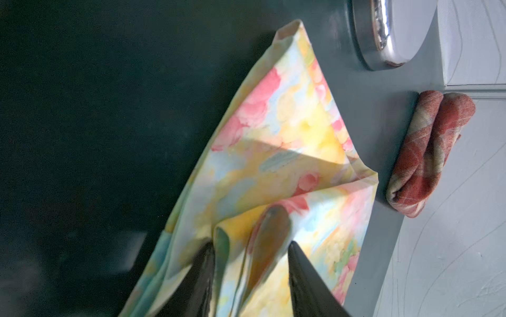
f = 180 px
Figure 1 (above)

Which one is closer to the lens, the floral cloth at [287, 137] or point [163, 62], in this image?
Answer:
point [163, 62]
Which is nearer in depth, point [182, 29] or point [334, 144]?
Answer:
point [182, 29]
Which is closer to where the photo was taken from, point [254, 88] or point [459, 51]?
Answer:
point [254, 88]
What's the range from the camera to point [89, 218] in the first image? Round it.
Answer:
approx. 6 centimetres
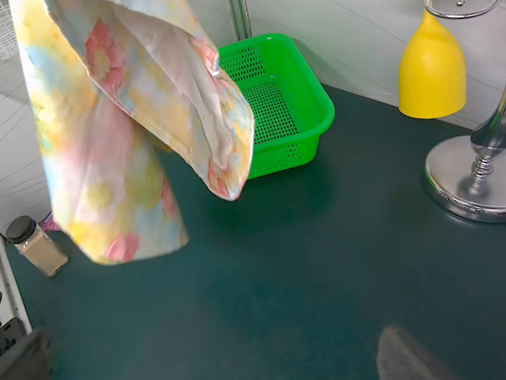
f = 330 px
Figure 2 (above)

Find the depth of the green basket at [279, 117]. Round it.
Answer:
approx. 73 centimetres
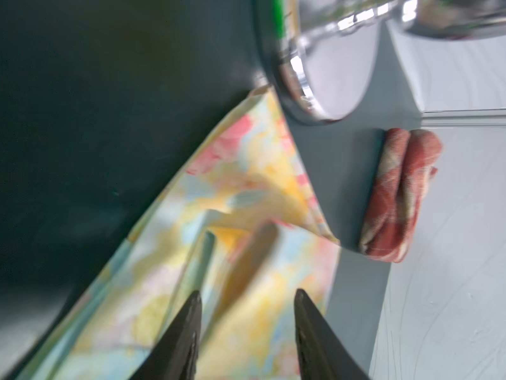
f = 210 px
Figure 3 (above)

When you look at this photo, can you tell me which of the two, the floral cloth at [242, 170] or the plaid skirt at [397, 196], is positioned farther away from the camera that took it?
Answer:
the plaid skirt
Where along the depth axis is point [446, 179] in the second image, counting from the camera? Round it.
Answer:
approx. 56 centimetres
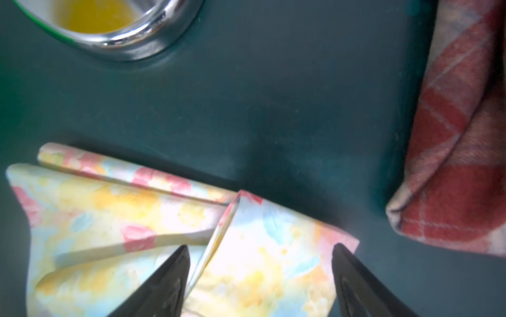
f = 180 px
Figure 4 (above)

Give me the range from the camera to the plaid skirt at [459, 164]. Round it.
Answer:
approx. 11 centimetres
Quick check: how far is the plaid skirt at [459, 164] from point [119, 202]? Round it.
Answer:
approx. 24 centimetres
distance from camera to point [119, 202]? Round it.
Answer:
approx. 14 centimetres
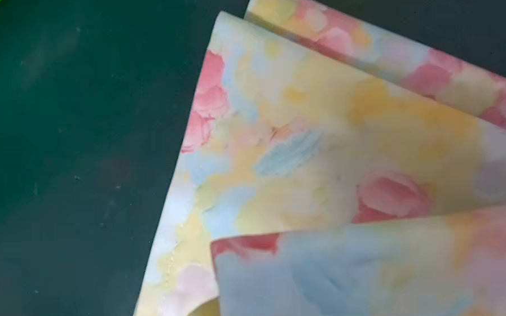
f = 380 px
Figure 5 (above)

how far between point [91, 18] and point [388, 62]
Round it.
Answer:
approx. 14 centimetres
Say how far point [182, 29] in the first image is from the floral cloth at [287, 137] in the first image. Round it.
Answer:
approx. 7 centimetres
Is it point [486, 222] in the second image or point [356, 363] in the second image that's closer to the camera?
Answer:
point [356, 363] in the second image
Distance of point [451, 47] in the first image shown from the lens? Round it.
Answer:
approx. 37 centimetres
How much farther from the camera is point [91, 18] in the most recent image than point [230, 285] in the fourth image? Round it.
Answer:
5 centimetres
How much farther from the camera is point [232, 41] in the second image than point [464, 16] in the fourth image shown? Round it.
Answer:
75 centimetres
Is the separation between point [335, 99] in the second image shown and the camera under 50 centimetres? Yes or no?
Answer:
no
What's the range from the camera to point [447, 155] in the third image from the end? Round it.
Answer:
approx. 53 centimetres
